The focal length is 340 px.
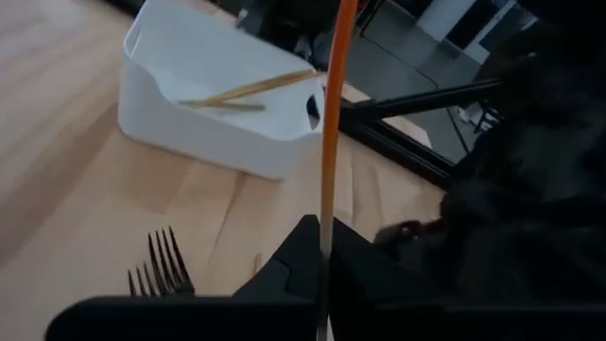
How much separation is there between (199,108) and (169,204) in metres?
0.13

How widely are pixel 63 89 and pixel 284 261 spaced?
1.049ft

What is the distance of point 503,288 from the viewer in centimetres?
11.3

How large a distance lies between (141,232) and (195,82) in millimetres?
190

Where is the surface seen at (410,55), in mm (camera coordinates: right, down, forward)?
(1129, -1213, 3621)

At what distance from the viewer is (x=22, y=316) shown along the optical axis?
176mm

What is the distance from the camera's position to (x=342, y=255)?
7.7 centimetres

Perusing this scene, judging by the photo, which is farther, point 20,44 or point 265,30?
point 265,30

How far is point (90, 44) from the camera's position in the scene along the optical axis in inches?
13.88

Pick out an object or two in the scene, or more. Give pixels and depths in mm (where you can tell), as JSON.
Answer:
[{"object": "dark-tined fork", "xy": [163, 265], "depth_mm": 235}, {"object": "orange-handled fork", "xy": [328, 141]}]

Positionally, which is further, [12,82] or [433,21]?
[433,21]

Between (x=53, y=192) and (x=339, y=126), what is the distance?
37.3cm

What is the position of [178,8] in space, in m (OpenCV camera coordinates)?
(-0.119, -0.154, 0.320)

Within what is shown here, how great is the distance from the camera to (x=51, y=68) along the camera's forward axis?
305 millimetres

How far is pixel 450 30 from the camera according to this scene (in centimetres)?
398.0

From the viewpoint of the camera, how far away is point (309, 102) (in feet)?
1.24

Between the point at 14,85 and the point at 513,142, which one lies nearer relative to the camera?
the point at 513,142

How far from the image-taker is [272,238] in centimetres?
30.4
